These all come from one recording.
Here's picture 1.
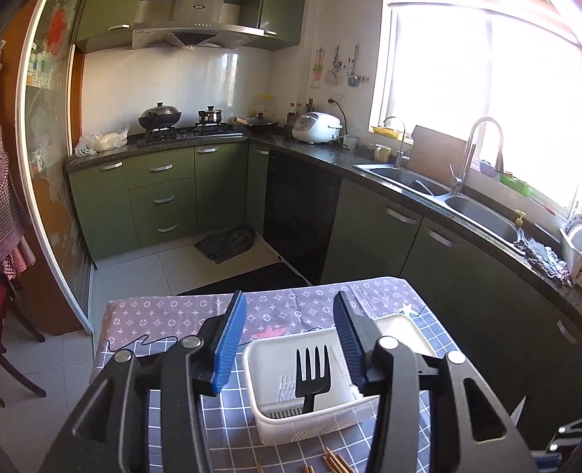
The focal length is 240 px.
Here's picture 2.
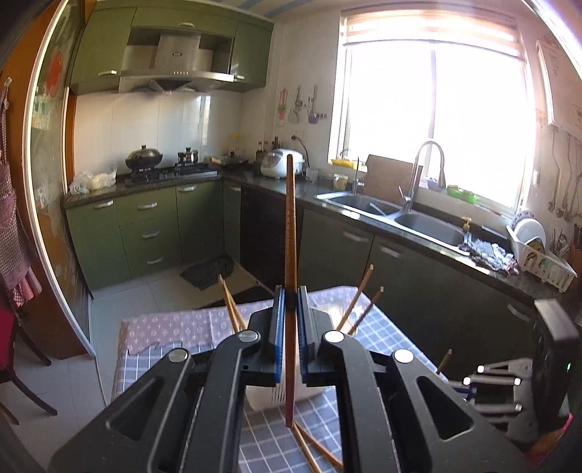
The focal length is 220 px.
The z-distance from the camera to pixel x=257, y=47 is 151.2 cm.
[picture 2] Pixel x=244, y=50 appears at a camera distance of 146.0 cm.
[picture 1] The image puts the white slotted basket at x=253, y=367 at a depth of 14.8 cm.
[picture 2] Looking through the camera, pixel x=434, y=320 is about 72.5 cm away.
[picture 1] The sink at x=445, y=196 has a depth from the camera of 84.4 cm.
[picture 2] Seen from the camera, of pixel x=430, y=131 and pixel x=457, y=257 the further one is pixel x=430, y=131.
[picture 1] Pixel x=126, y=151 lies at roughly 110.9 cm from the camera.
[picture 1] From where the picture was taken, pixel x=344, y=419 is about 15.6 cm away.
